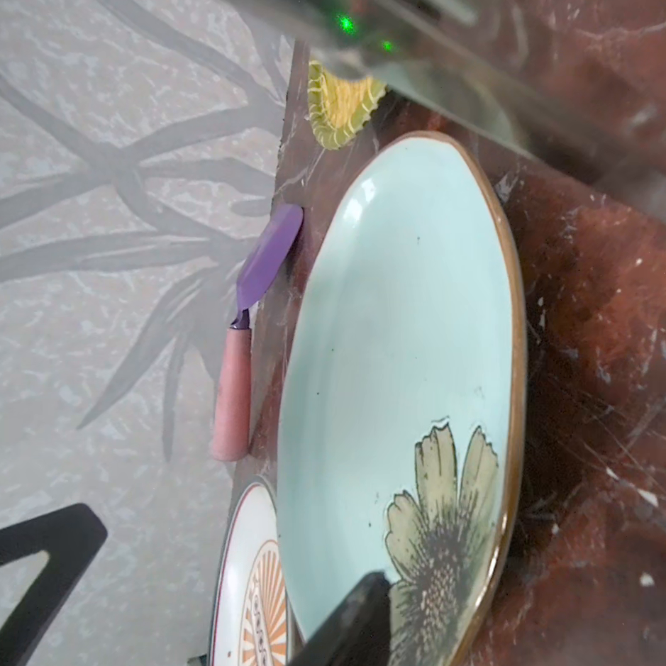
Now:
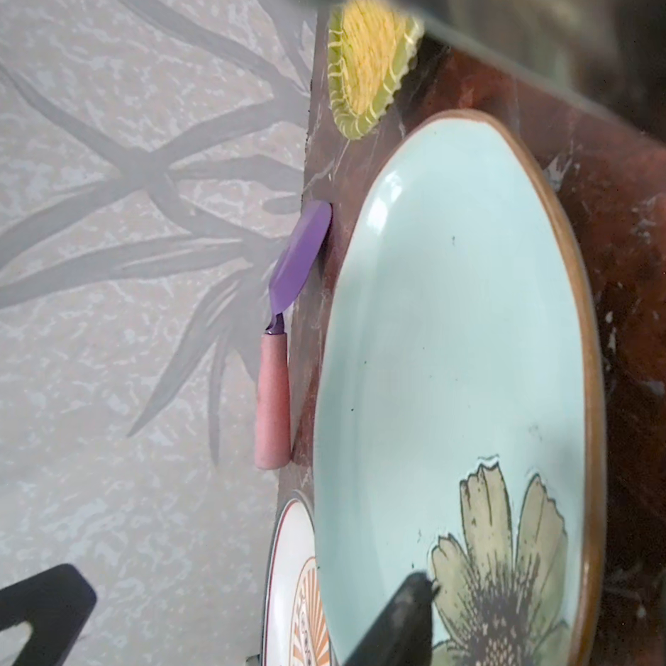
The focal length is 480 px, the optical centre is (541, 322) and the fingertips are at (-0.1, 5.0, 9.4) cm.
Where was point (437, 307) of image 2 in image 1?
[402, 297]
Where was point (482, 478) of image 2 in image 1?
[434, 438]
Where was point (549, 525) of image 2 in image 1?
[486, 464]
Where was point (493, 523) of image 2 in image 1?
[442, 473]
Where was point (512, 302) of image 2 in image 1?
[465, 290]
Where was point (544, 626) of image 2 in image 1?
[478, 541]
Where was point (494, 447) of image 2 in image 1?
[445, 411]
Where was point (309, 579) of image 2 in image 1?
[265, 562]
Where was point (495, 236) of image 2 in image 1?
[453, 236]
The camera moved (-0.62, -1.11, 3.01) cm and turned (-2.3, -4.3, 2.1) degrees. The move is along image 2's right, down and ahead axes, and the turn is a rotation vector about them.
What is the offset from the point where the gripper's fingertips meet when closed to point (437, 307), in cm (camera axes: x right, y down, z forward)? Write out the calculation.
Same point in image 1: (402, 297)
Lens distortion: small
Corrected for the turn = (402, 297) rotated by (2.3, 4.3, -2.1) degrees = (439, 283)
Parallax in y = 283 - 307 = -24 px
Pixels from centre = 283 - 322 = -39 px
Depth = (focal length * move down - pixels from centre * move ahead) / parallax = (480 * (-1.11) - (-39) * 3.01) / (-24) = (-532.8 - (-117.39)) / (-24) = -415.41 / (-24) = 17.3 cm
Right of the camera = (x - centre x) * depth / focal length = (437 - 541) * 17.3 / 480 = -3.7 cm
Down from the camera = (y - centre y) * depth / focal length = (307 - 322) * 17.3 / 480 = -0.5 cm
Offset = (right, down, depth) - fingertips = (-3.7, -0.5, 17.3) - (-0.1, 5.0, 9.4) = (-3.6, -5.5, 7.9) cm
Between the fingers? no
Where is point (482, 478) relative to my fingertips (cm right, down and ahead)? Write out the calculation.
Same point in image 1: (434, 438)
Lens distortion: small
Corrected for the turn = (434, 438) rotated by (2.3, 4.3, -2.1) degrees = (476, 419)
Parallax in y = 419 - 478 = -59 px
Pixels from centre = 419 - 322 = 97 px
Depth = (focal length * move down - pixels from centre * move ahead) / parallax = (480 * (-1.11) - 97 * 3.01) / (-59) = (-532.8 - 291.97) / (-59) = -824.77 / (-59) = 14.0 cm
Right of the camera: about -1.7 cm
Down from the camera: about 4.3 cm
Offset = (right, down, depth) - fingertips = (-1.7, 4.3, 14.0) - (-0.1, 5.0, 9.4) = (-1.6, -0.7, 4.6) cm
Between the fingers? no
